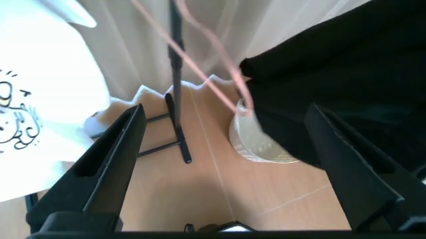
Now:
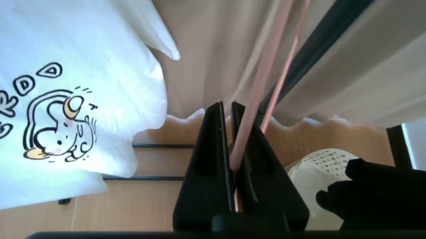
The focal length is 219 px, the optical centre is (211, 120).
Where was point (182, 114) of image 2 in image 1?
[127, 96]
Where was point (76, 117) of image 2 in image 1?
[10, 105]
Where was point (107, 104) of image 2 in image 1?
[40, 88]
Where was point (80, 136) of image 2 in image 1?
[22, 122]
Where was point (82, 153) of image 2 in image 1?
[31, 138]
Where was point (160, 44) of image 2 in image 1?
[71, 12]
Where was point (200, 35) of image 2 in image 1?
[111, 1]
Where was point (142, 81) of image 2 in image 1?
[67, 54]
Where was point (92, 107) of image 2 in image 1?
[24, 93]
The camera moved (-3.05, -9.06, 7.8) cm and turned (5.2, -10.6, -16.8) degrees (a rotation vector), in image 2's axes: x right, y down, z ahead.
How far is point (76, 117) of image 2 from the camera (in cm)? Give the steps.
In image 1: (10, 105)
Lens distortion: small
With the camera's turn undone = (10, 105) rotated by (-5.2, 10.6, 16.8) degrees = (84, 81)
Disparity in y = 81 - 117 = -36 px
Pixels from centre = 81 - 120 = -39 px
Depth = (focal length * move down - pixels from centre * move ahead) / disparity = (219 * (-9.06) - (-39) * 7.8) / (-36) = (-1984.14 - (-304.2)) / (-36) = -1679.94 / (-36) = 46.7 cm
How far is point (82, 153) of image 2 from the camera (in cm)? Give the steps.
In image 1: (31, 138)
Lens distortion: small
With the camera's turn undone = (31, 138) rotated by (-5.2, 10.6, 16.8) degrees = (89, 113)
Disparity in y = 113 - 153 = -40 px
Pixels from centre = 113 - 120 = -7 px
Depth = (focal length * move down - pixels from centre * move ahead) / disparity = (219 * (-9.06) - (-7) * 7.8) / (-40) = (-1984.14 - (-54.6)) / (-40) = -1929.54 / (-40) = 48.2 cm
